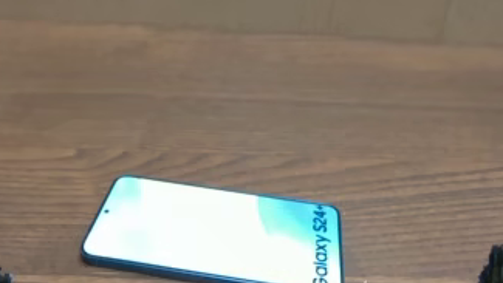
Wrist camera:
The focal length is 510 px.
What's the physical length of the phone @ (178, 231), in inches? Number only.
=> 6.2
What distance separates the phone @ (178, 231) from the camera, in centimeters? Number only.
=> 31.8
